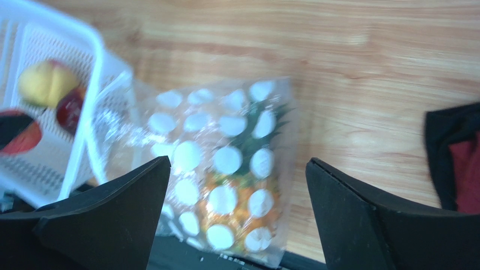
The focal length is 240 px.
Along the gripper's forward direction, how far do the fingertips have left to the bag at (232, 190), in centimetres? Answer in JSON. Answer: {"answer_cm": 2.3}
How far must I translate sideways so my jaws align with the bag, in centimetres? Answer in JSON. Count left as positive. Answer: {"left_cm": 0.3}
